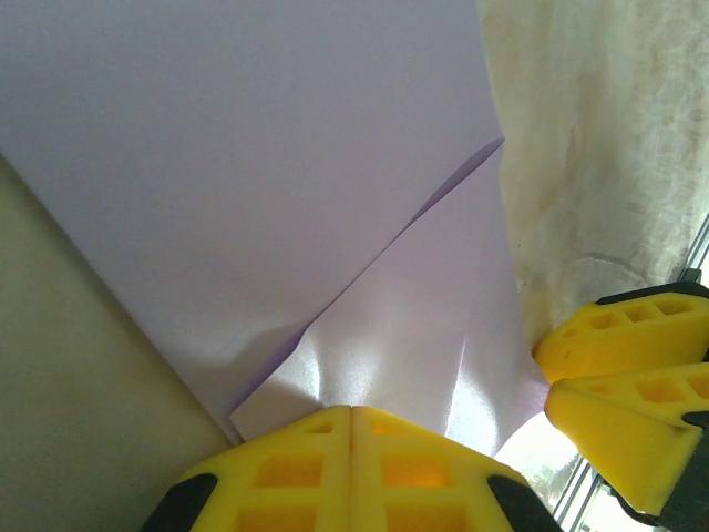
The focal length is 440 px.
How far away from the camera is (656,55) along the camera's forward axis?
8.06 inches

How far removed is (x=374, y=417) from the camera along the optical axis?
0.276ft

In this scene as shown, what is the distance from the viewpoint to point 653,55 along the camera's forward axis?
201 mm

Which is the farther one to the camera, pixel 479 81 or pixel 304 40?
pixel 479 81

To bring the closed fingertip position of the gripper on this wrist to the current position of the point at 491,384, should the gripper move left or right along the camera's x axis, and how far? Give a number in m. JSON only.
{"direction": "right", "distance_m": 0.046}

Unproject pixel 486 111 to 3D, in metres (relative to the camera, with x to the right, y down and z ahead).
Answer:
(0.036, -0.041, 0.113)

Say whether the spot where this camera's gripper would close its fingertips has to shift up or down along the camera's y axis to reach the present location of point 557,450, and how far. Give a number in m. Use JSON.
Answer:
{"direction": "down", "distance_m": 0.051}

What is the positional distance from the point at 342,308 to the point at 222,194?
0.114 feet

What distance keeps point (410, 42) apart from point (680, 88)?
244mm

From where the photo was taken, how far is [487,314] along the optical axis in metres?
0.132

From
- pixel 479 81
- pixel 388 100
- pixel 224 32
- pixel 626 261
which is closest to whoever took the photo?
pixel 224 32

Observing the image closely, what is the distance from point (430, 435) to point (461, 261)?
53 millimetres

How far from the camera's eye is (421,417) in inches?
4.63

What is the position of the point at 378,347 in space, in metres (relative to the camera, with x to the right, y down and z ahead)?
(0.007, 0.018, 0.099)

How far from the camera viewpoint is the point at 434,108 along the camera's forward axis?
3.87 inches

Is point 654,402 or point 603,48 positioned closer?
point 654,402

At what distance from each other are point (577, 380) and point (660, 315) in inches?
1.81

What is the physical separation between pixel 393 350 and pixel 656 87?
0.211 meters

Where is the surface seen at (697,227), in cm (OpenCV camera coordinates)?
(29.6, -3.5, 36.4)

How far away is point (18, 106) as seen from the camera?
0.048 m

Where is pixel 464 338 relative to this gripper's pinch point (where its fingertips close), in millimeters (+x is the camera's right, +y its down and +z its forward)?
(33, -14, 32)

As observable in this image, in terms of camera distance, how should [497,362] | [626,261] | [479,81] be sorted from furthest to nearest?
[626,261] > [497,362] > [479,81]

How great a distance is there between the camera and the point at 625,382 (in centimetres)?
13.2

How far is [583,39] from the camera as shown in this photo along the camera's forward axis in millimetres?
146

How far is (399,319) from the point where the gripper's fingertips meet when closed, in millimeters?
27

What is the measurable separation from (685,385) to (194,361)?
13.5 cm

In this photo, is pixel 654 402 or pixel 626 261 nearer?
pixel 654 402
